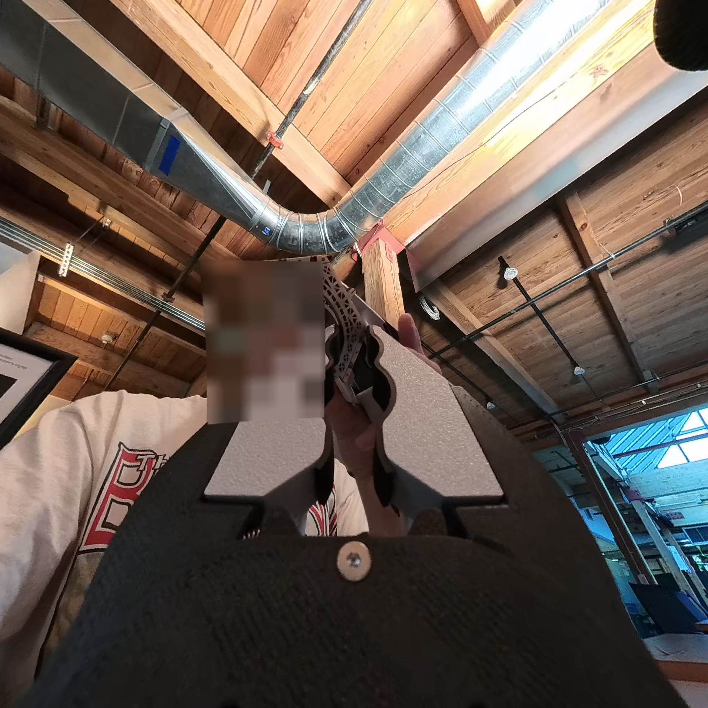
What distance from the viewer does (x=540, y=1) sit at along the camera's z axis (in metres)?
1.20

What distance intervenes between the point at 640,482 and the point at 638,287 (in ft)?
12.16

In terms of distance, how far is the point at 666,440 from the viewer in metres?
4.69

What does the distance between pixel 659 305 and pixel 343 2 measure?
13.725 ft

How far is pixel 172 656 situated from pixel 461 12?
8.901 ft

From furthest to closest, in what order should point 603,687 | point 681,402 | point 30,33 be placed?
point 681,402, point 30,33, point 603,687

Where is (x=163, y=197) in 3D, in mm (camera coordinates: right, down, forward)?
(-1615, -1328, 2520)

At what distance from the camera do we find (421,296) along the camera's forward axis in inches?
112.71

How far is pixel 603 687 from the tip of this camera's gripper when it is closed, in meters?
0.13

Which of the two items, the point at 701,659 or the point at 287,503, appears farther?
the point at 701,659

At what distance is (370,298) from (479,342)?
6.797ft

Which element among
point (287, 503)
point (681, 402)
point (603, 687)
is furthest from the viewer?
point (681, 402)

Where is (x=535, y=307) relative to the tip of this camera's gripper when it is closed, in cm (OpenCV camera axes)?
(204.3, -51.1, 319.5)

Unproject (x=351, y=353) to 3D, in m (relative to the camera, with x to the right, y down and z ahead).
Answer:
(-0.001, 0.000, 0.159)

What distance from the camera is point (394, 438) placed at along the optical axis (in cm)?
7.6

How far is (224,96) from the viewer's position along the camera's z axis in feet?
5.62

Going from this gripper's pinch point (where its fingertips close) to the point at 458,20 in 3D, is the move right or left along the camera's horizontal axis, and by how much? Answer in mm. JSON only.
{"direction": "right", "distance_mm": 618}

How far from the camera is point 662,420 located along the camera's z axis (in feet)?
14.84

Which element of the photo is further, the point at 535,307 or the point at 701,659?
the point at 535,307

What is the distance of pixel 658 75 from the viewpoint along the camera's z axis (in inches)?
56.47

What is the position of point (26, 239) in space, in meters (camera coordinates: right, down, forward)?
(-2.568, -0.898, 2.329)

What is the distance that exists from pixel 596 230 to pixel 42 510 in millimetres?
3713

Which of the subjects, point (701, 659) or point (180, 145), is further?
point (180, 145)

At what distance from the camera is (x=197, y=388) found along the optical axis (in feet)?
13.95

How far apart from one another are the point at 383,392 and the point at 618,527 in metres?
5.67

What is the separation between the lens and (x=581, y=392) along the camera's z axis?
185.95 inches

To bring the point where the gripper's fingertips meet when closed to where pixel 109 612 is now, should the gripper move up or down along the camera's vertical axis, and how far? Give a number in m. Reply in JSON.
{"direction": "down", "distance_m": 0.055}
